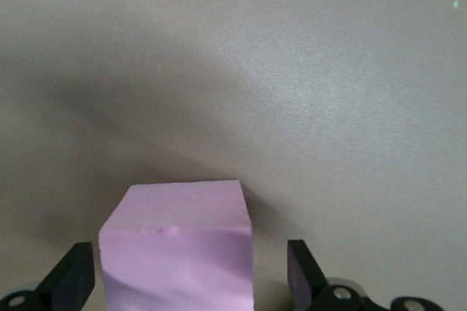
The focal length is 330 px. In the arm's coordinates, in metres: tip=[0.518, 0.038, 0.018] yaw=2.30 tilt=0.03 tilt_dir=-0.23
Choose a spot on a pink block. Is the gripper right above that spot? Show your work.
Pink block: pixel (176, 260)
Where the gripper would land: (191, 245)
Error right in the image ≈ -0.003 m
Error up in the image ≈ 0.013 m, ignoring height (the point only appears below the landing spot because of the viewpoint)
Image right, in the arm's axes = (cos(yaw), sin(yaw)) = (cos(2.30), sin(2.30)) = (-0.666, 0.746)
Image up, in the arm's axes = (-sin(yaw), cos(yaw)) = (-0.746, -0.666)
Move = error right · image right + error up · image up = -0.003 · (-0.666, 0.746) + 0.013 · (-0.746, -0.666) = (-0.008, -0.011) m
Target = tip + move = (0.518, 0.038) + (-0.008, -0.011) = (0.510, 0.027) m
Distance to move = √((-0.008)² + (-0.011)²) = 0.014 m
Lined up (within 0.02 m)? 0.014 < 0.02, so yes
